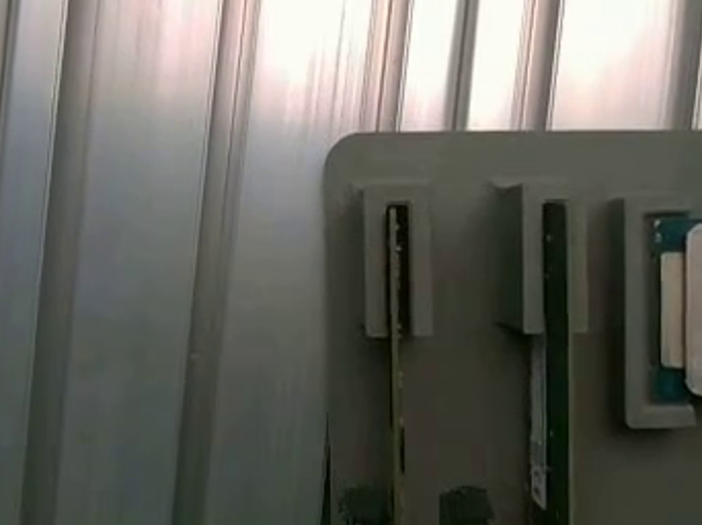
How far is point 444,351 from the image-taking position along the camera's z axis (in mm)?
207

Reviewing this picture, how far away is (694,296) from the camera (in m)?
0.195

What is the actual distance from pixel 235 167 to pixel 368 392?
0.069m

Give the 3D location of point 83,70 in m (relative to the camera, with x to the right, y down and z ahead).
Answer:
(-0.070, -0.050, 0.212)

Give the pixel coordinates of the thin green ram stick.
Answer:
(399, 351)

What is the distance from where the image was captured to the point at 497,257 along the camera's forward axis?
0.207 m

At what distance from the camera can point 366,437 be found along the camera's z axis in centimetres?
20.8

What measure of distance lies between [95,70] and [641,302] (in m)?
0.151

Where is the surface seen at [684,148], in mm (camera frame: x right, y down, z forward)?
(87, -30, 208)

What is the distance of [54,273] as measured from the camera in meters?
0.213

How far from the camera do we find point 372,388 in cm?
20.8

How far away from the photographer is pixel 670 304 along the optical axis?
19.6 cm

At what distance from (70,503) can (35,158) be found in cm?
9.1

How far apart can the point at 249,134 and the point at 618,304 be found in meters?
0.104

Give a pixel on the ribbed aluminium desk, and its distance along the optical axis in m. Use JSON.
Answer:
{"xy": [23, 269], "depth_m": 0.212}

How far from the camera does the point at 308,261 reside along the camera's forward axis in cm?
21.3
